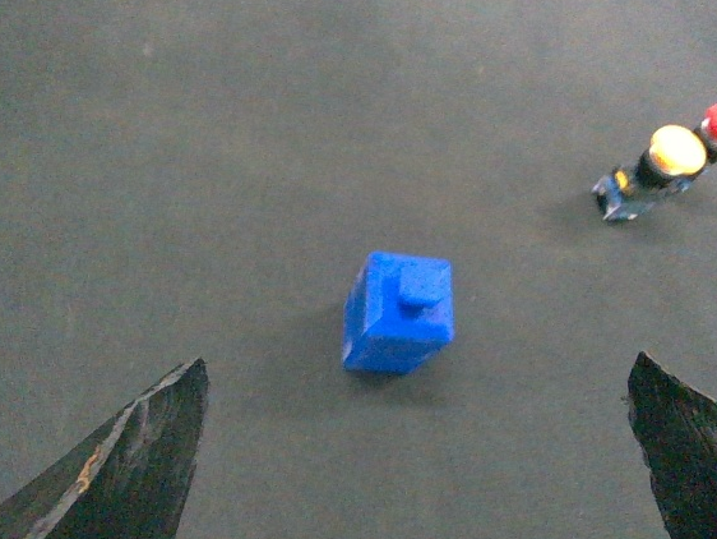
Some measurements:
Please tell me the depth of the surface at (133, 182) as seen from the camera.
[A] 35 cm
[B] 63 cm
[A] 35 cm
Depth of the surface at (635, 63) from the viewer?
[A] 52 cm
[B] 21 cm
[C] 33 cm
[A] 52 cm
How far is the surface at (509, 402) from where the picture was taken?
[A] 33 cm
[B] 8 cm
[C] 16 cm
[A] 33 cm
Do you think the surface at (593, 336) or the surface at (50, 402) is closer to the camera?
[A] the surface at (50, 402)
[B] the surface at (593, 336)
[A] the surface at (50, 402)
